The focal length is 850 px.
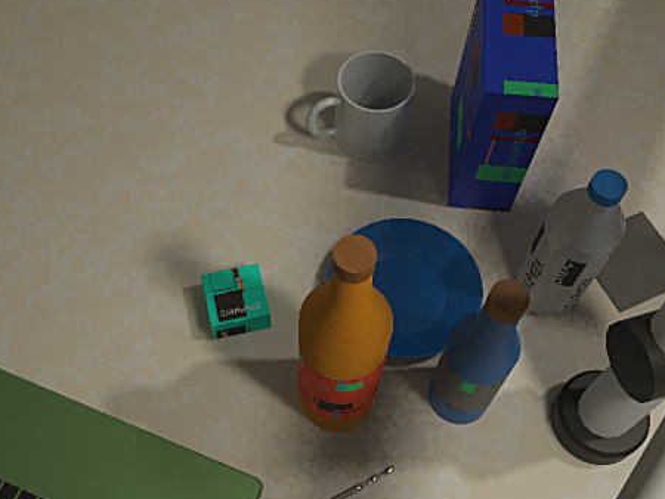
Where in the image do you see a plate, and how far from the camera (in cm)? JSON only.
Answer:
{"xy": [421, 282], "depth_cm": 90.9}

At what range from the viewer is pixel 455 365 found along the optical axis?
2.408 ft

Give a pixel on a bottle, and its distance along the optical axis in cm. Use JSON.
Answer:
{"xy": [574, 244], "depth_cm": 77.6}

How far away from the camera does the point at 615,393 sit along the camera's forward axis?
0.733m

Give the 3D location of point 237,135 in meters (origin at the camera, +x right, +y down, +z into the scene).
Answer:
(-0.112, -0.134, 0.995)

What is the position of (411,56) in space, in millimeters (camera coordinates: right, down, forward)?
(97, -238, 1059)

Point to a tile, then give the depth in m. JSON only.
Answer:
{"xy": [640, 266], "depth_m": 0.928}

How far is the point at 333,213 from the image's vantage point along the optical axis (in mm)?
950

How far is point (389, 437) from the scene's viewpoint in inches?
32.79

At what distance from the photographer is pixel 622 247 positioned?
3.079 ft

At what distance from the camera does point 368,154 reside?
96.8 cm

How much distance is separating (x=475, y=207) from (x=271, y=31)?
1.139ft

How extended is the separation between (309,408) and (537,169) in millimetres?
395

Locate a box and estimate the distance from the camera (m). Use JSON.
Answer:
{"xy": [503, 90], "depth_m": 0.781}

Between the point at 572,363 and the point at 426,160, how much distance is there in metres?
0.279

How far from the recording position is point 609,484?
0.821 m

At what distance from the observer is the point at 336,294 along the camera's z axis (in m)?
0.619
